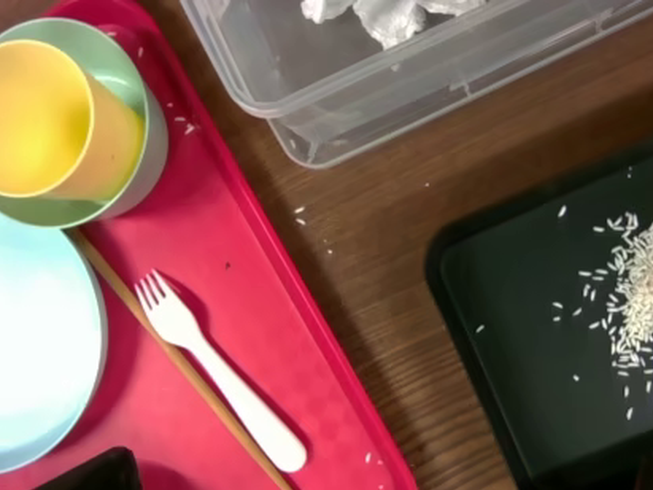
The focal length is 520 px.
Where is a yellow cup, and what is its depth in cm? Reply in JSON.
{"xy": [46, 134], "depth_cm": 26.9}
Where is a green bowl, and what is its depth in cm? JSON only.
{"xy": [78, 38], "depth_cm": 28.7}
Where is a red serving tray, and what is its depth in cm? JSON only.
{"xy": [197, 236], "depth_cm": 33.0}
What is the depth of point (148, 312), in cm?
32.8
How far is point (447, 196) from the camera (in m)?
0.32
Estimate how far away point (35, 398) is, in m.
0.34
